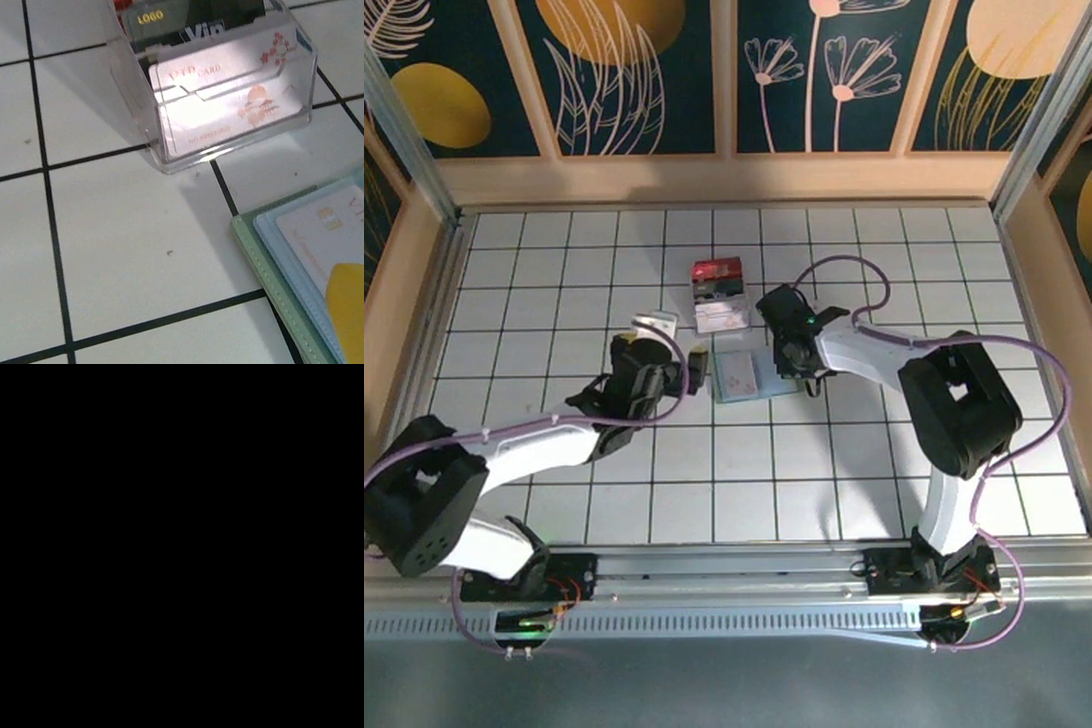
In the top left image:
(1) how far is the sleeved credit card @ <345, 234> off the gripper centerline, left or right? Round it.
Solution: 10 cm right.
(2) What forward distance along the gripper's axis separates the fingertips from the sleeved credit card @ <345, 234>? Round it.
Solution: 8 cm forward.
